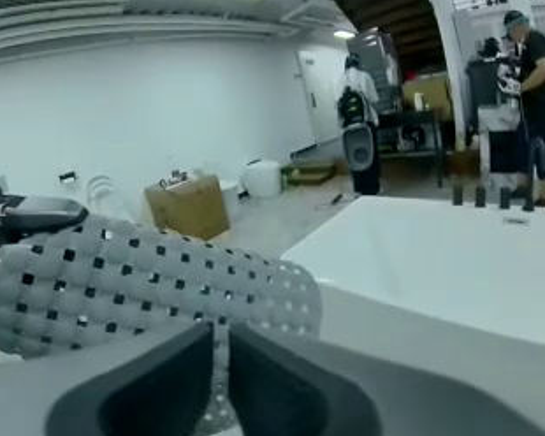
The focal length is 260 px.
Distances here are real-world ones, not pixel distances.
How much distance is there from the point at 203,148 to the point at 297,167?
64.99 inches

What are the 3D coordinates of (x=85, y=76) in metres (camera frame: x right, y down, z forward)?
(-2.092, -1.611, 2.293)

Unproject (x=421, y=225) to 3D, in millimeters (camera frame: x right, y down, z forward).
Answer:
(670, 43, 1160)

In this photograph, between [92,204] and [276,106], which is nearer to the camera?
[92,204]

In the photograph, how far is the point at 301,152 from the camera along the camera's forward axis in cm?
510.7

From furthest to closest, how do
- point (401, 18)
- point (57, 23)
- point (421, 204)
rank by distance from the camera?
point (401, 18)
point (57, 23)
point (421, 204)

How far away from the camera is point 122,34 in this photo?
2.43m

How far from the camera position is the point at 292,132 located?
4.89 metres

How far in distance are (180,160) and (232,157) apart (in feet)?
2.96

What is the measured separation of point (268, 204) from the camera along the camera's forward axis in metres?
3.60

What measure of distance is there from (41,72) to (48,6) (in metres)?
0.81

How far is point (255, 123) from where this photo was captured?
419.9cm

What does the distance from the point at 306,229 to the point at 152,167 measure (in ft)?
6.57

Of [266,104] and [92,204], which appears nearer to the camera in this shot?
[92,204]

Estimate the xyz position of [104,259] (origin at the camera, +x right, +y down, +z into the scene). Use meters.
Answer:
(-0.133, 0.036, 0.186)

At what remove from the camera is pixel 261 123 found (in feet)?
14.07

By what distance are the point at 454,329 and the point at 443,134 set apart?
11.278 ft

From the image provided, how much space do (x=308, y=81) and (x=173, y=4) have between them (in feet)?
10.57

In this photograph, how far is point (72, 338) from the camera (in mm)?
160

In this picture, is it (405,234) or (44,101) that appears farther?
(44,101)

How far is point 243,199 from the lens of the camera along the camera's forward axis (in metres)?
4.06

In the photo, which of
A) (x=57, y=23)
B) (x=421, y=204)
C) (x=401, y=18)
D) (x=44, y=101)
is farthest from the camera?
(x=401, y=18)

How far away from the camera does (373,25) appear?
146.47 inches
